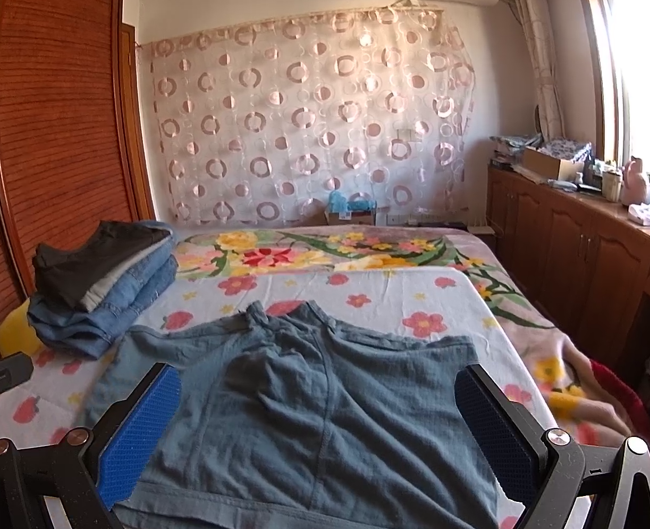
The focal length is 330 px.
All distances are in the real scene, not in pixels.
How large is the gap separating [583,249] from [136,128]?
2.78 m

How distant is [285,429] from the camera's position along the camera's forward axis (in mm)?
258

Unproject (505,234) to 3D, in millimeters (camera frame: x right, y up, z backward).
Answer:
(1159, 198, -1915)

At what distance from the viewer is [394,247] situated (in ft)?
4.53

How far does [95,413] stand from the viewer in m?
0.26

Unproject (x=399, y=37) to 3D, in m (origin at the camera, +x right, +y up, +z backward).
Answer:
(0.487, 1.470, -1.751)

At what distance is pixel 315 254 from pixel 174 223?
5.052 feet

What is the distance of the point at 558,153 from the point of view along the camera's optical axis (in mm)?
1434

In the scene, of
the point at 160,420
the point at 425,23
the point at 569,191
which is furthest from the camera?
the point at 425,23

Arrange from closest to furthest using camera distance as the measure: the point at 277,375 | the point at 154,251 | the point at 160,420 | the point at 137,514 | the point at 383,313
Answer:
1. the point at 160,420
2. the point at 137,514
3. the point at 277,375
4. the point at 383,313
5. the point at 154,251

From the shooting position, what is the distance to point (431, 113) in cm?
192.5

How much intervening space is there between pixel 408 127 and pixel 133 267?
6.431ft

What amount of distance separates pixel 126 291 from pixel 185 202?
2078mm

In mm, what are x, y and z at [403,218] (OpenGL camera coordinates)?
(532, 312, -2201)

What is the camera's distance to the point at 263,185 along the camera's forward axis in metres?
2.21

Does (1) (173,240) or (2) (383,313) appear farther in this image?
(1) (173,240)

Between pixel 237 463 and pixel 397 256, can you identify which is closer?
pixel 237 463

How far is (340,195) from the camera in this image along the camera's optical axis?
218.3 centimetres

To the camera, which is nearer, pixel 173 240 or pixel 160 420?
pixel 160 420

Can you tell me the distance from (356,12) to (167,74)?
1383 mm

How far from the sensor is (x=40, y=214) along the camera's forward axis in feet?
2.52

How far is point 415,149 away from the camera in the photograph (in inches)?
79.94

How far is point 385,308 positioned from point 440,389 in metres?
0.16
